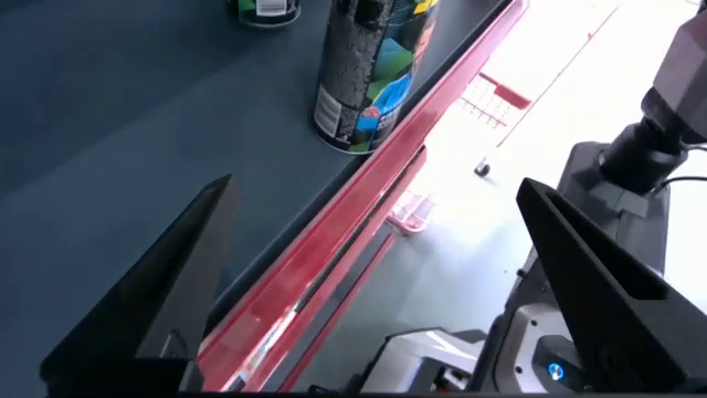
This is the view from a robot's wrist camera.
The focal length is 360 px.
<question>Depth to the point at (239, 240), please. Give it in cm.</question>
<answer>22.1</answer>
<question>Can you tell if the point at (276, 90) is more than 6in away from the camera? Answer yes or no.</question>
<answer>Yes</answer>
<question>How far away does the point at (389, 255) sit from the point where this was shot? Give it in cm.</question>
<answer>124.9</answer>
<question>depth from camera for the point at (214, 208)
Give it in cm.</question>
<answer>10.2</answer>
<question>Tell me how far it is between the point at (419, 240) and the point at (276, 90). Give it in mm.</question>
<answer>1102</answer>
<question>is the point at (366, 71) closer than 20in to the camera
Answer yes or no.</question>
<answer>Yes</answer>
